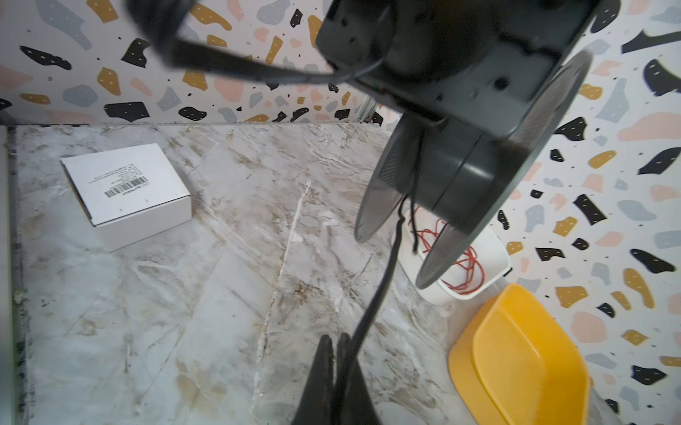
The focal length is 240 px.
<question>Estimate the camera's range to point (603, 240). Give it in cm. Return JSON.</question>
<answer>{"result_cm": 43.6}</answer>
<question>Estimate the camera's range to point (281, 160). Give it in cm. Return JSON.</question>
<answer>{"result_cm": 46.3}</answer>
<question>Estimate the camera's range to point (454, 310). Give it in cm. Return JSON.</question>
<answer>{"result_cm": 42.7}</answer>
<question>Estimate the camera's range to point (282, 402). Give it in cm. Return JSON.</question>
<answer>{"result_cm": 25.3}</answer>
